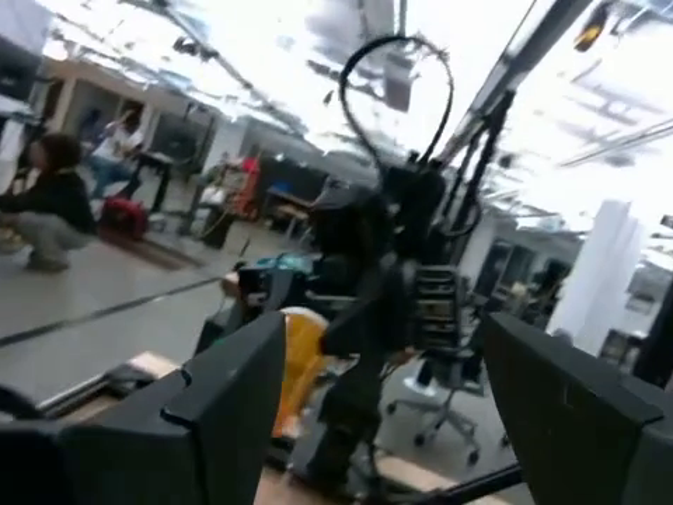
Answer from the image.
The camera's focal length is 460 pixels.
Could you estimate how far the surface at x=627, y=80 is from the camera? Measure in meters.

~3.560 meters

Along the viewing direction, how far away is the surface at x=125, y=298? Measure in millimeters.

~3509 millimeters

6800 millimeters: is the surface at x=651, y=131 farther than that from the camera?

no

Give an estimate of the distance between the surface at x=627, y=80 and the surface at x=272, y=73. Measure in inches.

~143.9 inches

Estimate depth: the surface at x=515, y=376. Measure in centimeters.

~8.8 centimeters

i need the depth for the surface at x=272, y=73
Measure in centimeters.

~536.7 centimeters

